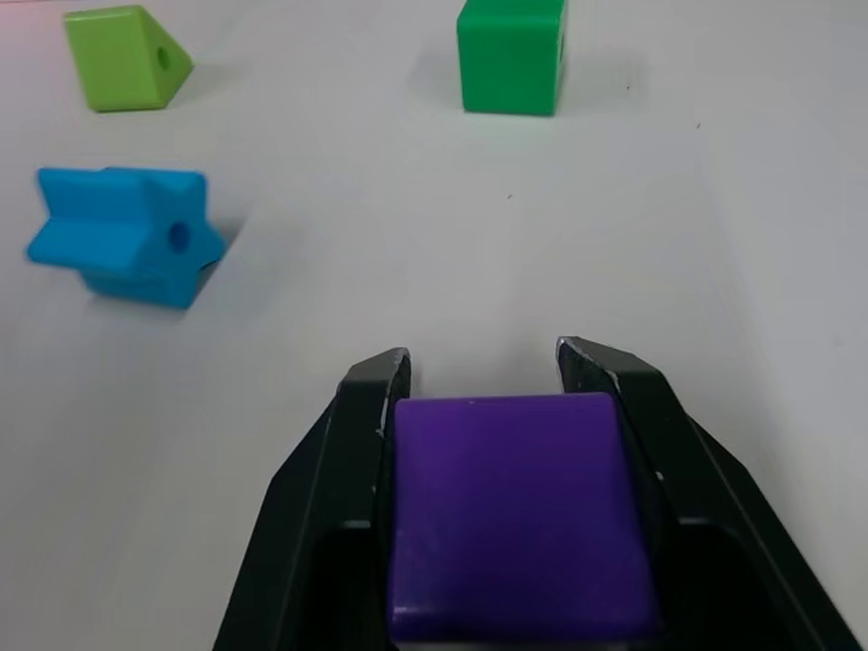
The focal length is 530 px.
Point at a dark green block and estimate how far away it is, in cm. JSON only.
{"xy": [510, 40], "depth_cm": 14.4}
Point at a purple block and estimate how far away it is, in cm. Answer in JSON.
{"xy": [520, 548], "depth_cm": 6.1}
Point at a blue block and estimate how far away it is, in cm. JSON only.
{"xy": [140, 240], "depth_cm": 11.1}
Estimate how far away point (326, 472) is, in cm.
6.3
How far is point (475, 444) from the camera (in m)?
0.070
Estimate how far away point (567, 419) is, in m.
0.071
